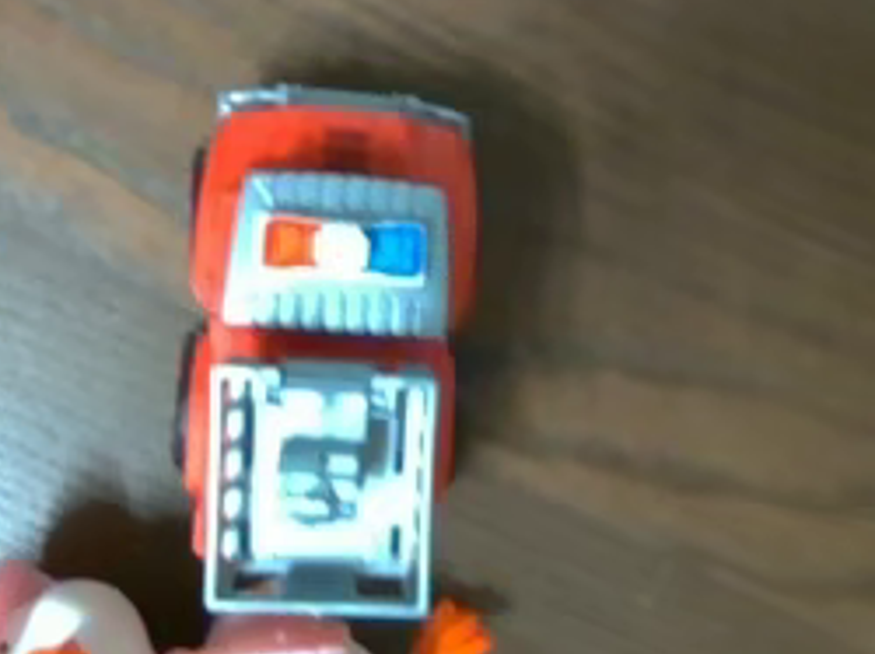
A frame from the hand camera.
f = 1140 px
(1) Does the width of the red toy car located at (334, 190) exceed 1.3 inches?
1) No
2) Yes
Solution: 2)
